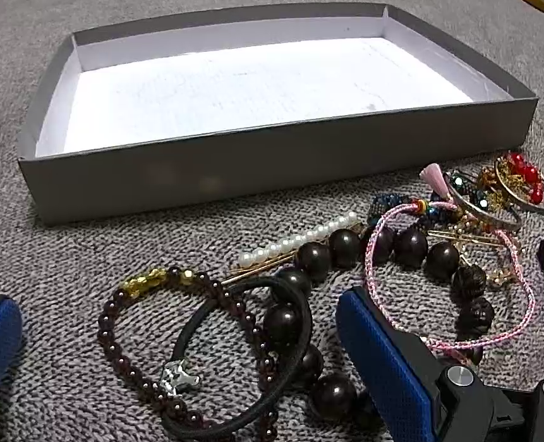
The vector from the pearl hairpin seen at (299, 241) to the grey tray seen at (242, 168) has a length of 0.037 metres.
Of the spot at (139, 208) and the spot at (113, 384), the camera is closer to the spot at (113, 384).
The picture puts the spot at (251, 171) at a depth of 0.157 metres.
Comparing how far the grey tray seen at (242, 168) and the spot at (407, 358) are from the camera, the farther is the grey tray seen at (242, 168).
